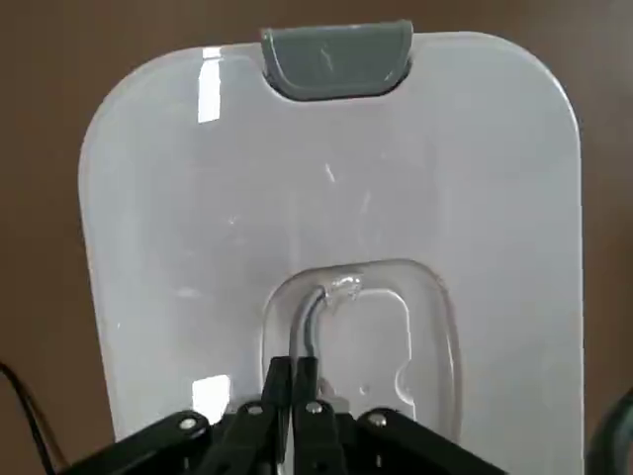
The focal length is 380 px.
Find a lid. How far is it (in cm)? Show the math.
Pixel: (432, 346)
Edges: (262, 336), (457, 351)
Size in pixels = sqrt((457 - 262)^2 + (351 - 336)^2) = 196 px
Physical size ≈ 9.7 cm
Depth = focal length * physical size / size in pixels = 380 * 9.7 / 196 = 18.8 cm
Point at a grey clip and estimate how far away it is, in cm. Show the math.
Pixel: (336, 58)
Edges: (266, 66), (410, 57)
Size in pixels = sqrt((410 - 266)^2 + (66 - 57)^2) = 144 px
Physical size ≈ 6.3 cm
Depth = focal length * physical size / size in pixels = 380 * 6.3 / 144 = 16.6 cm
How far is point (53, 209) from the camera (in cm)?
30.5
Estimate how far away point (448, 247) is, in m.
0.18
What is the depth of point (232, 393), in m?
0.19
